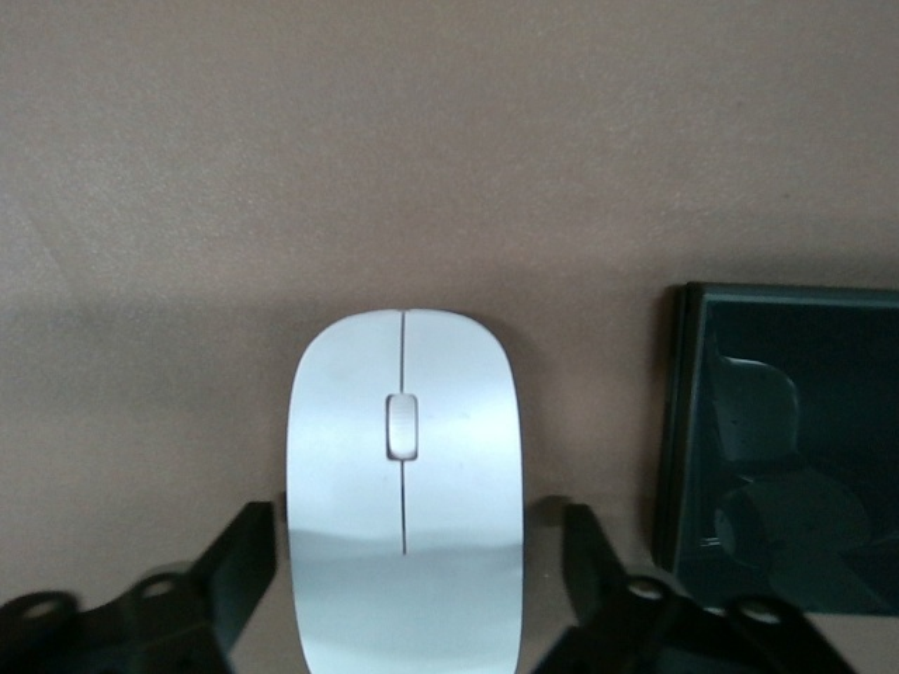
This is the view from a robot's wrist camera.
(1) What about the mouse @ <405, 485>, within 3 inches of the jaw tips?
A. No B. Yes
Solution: B.
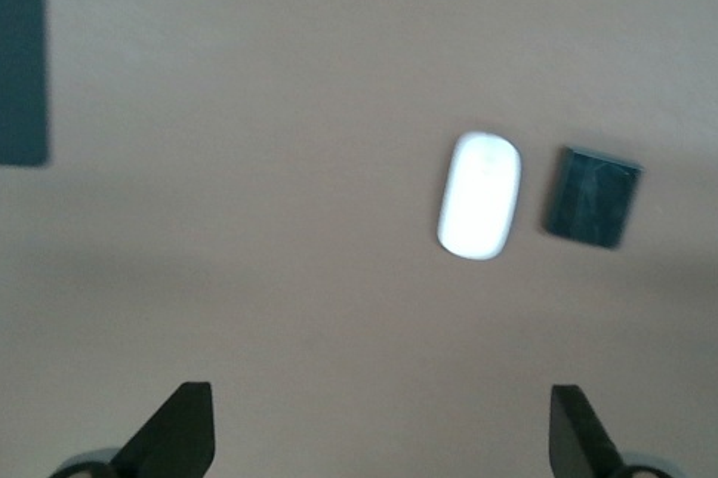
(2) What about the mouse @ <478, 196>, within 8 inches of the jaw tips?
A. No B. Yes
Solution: A.
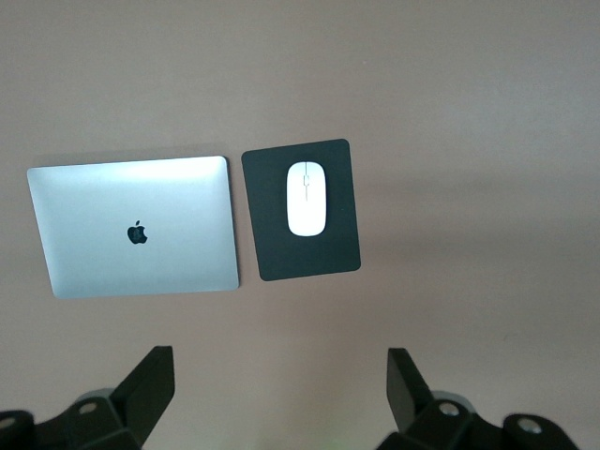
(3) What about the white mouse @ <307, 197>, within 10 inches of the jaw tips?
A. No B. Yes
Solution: A.
